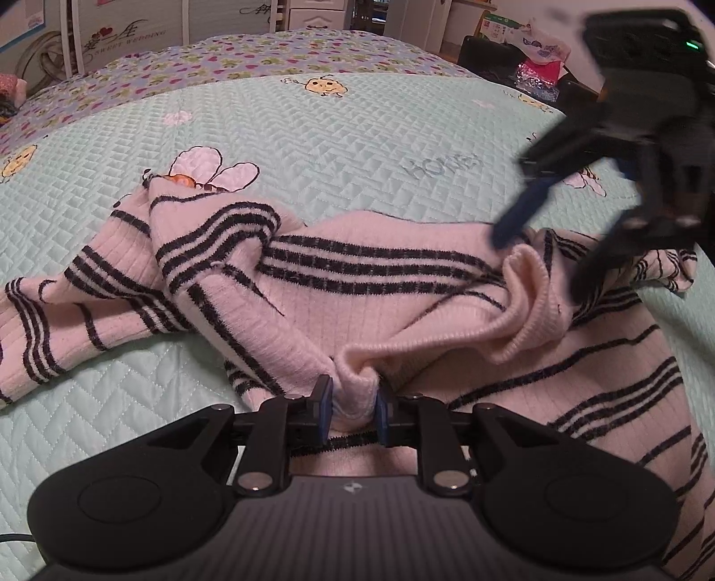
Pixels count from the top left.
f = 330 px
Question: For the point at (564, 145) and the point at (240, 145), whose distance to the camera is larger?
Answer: point at (240, 145)

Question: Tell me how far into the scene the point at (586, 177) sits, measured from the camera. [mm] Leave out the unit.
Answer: 424

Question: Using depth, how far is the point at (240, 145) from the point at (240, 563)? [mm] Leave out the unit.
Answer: 380

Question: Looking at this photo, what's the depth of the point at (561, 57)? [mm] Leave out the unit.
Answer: 1211

